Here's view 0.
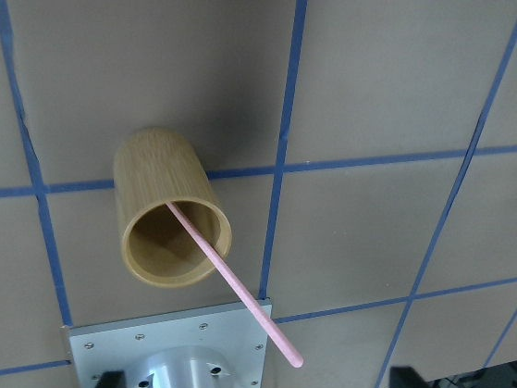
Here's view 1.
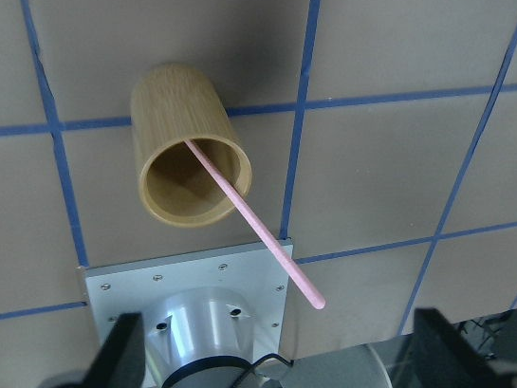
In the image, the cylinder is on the left.
